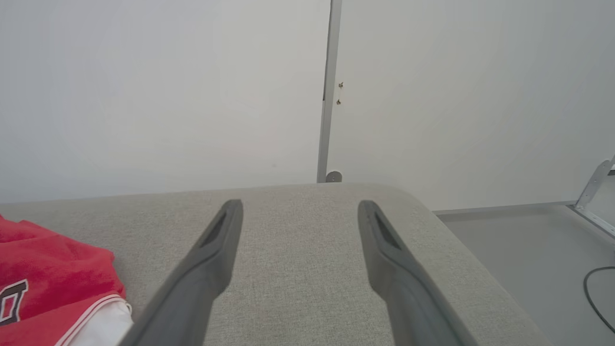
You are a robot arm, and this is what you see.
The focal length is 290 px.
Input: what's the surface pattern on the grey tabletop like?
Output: fine speckles
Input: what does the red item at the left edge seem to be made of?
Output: cloth
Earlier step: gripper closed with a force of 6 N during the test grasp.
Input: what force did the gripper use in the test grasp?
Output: 6 N
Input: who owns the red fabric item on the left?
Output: can't tell from the photo
Input: Along the viewing direction, how far away is the thin grey vertical strip located at (330, 63)? Answer in cm. Roughly is fine. Digits only.
Output: 56
